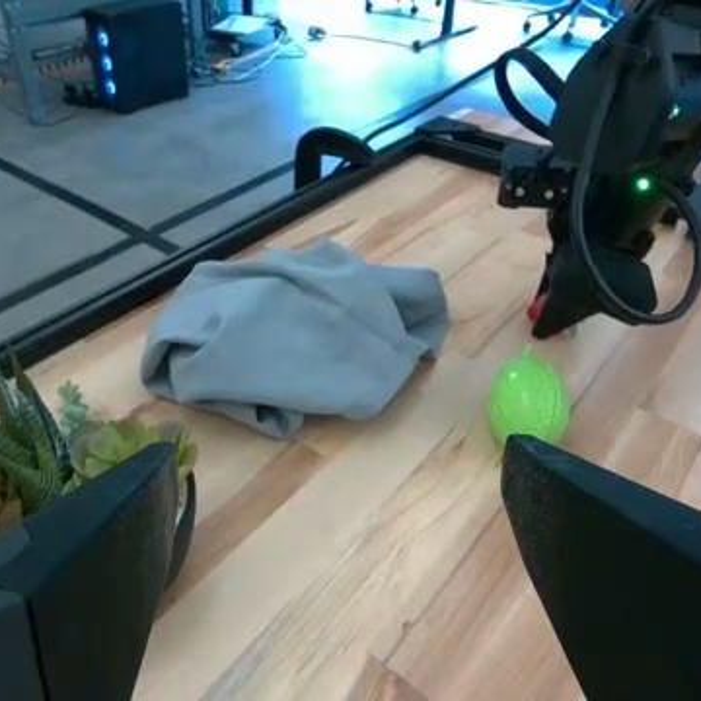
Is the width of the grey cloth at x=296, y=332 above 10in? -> nope
